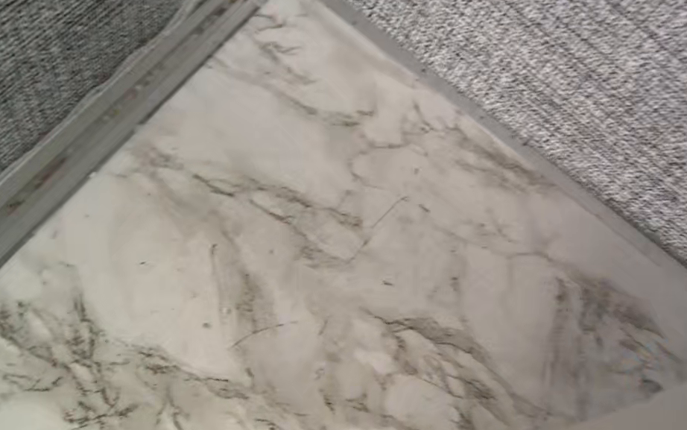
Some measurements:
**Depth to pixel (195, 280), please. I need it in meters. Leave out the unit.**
0.320

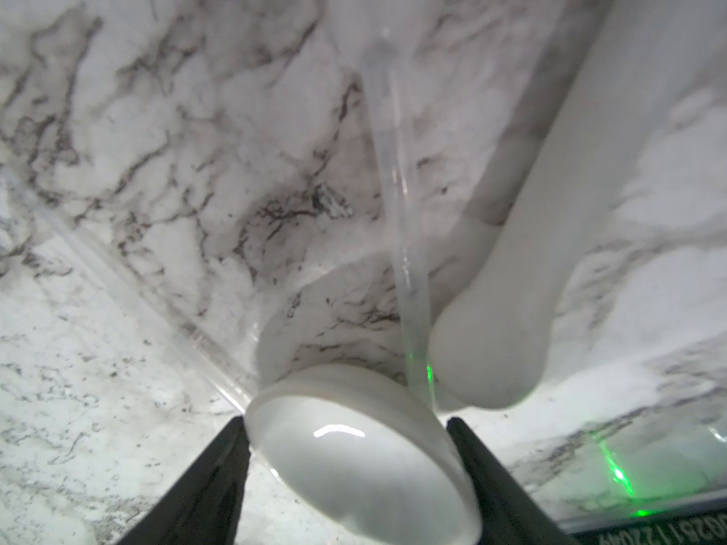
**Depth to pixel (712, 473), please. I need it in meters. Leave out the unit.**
0.115

